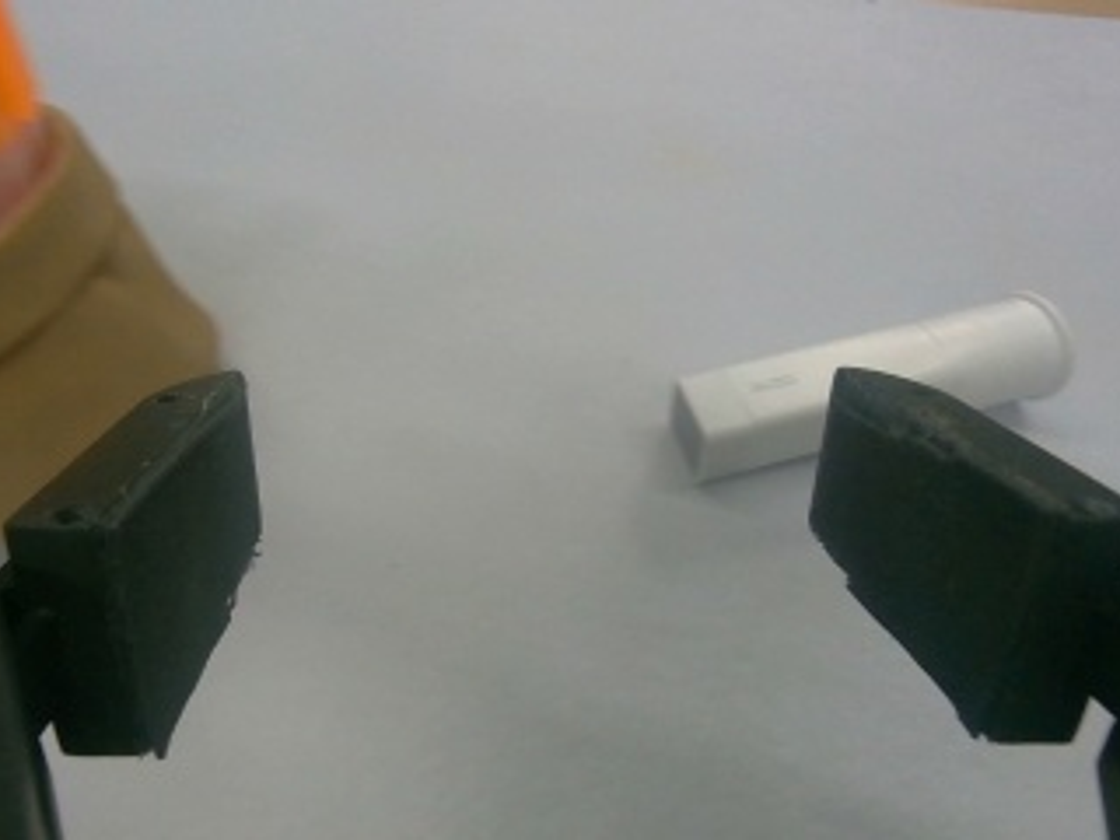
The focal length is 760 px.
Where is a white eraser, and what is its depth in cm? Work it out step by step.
Location: (992, 351)
Edges: (678, 433), (1069, 336)
Span in the image = sqrt((1069 - 678)^2 + (433 - 336)^2) = 403 px
Real span: about 9.0 cm
Distance from the camera = focal length * real span / span in the image = 760 * 9.0 / 403 = 17.0 cm
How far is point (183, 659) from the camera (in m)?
0.076
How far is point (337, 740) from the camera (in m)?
0.151
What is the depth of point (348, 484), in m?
0.188
